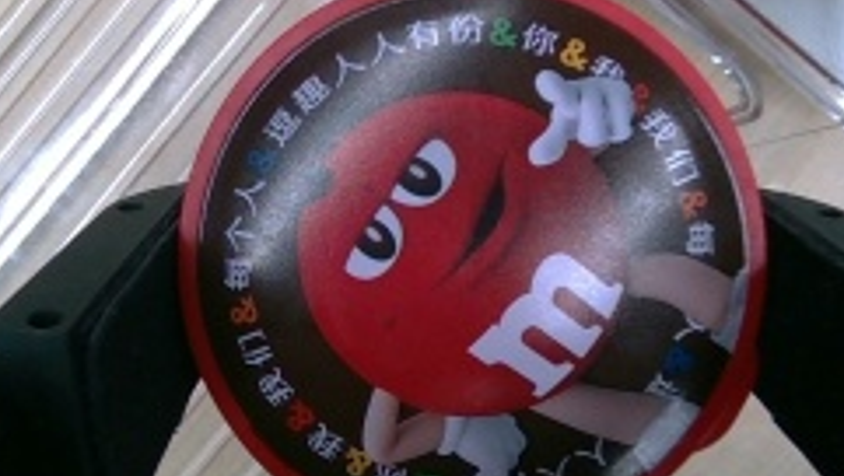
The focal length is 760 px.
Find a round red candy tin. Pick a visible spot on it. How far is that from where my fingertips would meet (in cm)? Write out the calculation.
Where the fingertips would meet: pixel (481, 284), depth ≈ 11.4 cm
Round red candy tin: pixel (471, 225), depth ≈ 7.2 cm
Ahead = object depth − fingertip depth = 7.2 − 11.4 = -4.2 cm
Right of the fingertips ≈ -0.4 cm
Down from the fingertips ≈ -0.8 cm
Total distance = √(ahead² + right² + down²) = √((-4.2)² + (-0.4)² + (-0.8)²) = 4.3 cm
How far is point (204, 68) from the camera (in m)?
0.16
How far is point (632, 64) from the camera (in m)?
0.07
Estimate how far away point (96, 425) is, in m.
0.07
